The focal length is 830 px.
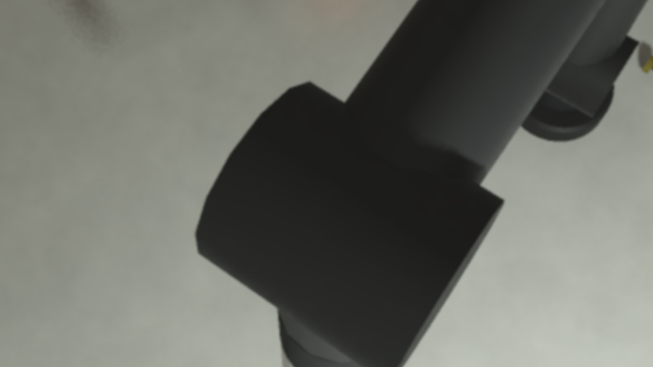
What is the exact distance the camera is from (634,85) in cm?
89.0

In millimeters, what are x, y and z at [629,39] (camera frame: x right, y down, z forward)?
(285, -136, 769)

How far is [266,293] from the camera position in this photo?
0.319 m

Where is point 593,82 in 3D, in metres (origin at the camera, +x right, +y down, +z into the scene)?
(0.249, -0.094, 0.762)

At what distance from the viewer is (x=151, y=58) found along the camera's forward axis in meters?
0.938

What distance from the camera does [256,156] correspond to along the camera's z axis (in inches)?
11.83

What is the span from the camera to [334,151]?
30.1cm

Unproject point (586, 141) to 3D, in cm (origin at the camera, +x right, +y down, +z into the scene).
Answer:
(27.7, -4.5, 87.5)

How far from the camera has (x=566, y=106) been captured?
0.839 metres

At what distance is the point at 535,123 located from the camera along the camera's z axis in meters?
0.851

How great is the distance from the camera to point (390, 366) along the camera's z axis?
29.7 centimetres

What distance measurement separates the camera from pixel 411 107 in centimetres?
30.6
